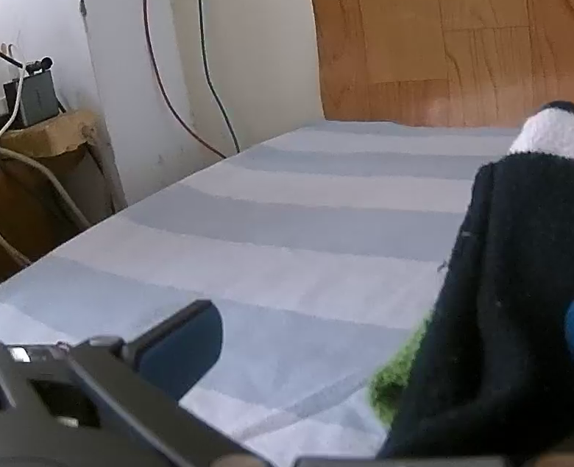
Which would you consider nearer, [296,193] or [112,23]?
[296,193]

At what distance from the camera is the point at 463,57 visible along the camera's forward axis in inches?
20.90

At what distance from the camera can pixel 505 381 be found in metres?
0.12

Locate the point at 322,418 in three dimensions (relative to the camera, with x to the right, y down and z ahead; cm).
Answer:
(1.1, 6.9, 19.9)

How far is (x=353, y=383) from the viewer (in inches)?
8.34

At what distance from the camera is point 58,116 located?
25.02 inches

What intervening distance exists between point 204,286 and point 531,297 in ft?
0.68

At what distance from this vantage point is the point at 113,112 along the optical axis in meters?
0.65

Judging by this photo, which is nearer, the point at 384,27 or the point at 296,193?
the point at 296,193

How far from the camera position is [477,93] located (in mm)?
539

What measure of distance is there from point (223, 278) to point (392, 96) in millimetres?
367

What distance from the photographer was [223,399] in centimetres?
22.0

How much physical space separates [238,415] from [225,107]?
1.894ft

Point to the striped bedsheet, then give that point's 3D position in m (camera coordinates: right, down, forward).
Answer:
(277,232), at (-0.006, -0.001, 0.360)

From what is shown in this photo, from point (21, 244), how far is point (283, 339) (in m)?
0.46

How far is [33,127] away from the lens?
0.60 m

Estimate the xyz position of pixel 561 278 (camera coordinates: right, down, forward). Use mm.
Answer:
(75, 14, 139)

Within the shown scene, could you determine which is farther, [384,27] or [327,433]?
[384,27]
